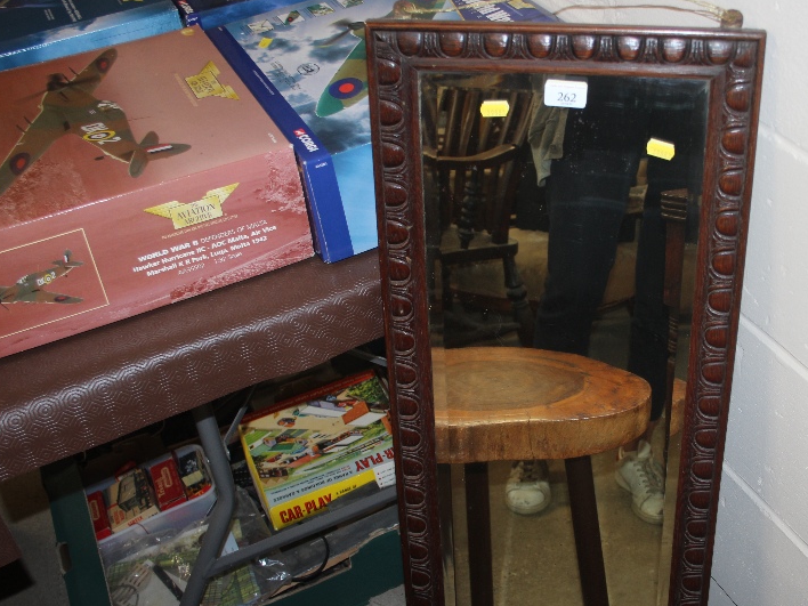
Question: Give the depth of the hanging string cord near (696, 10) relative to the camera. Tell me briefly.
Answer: About 1.51m from the camera.

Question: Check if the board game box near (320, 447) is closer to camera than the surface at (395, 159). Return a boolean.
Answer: False

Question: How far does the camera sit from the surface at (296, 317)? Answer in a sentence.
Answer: It's about 1.58m away.

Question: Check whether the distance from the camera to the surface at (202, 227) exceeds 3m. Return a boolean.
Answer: False

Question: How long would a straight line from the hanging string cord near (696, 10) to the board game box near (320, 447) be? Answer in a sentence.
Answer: It's about 0.91m.

